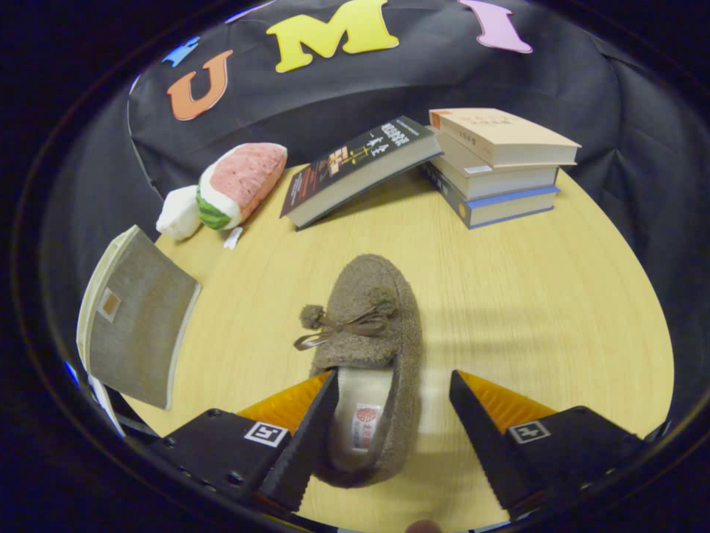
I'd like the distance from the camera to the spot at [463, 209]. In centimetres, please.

29.0 cm

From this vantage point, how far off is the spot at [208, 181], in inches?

15.1 in

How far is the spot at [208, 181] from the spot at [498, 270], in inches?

20.8 in

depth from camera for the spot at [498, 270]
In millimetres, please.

232 mm

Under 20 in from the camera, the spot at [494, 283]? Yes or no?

yes

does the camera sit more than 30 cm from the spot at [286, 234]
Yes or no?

yes

